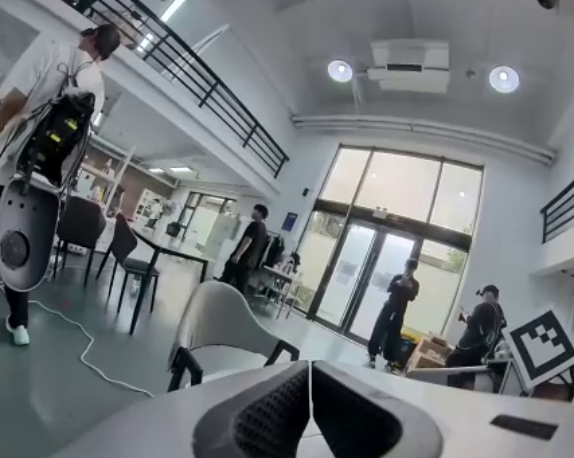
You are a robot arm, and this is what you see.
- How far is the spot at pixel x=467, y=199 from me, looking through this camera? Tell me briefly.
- Estimated at 3.34 m.
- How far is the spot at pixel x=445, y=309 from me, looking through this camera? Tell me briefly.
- Estimated at 2.85 m.
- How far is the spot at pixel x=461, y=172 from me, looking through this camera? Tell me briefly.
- Estimated at 3.58 m.
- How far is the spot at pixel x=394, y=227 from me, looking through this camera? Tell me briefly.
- Estimated at 3.85 m.
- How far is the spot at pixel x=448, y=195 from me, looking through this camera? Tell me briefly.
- Estimated at 3.56 m.
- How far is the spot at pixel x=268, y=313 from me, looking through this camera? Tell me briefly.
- Estimated at 3.34 m.
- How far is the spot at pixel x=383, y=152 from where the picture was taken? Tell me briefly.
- The spot at pixel x=383, y=152 sits about 4.64 m away.
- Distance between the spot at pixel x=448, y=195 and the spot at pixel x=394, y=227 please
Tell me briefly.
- Close to 1.40 m.
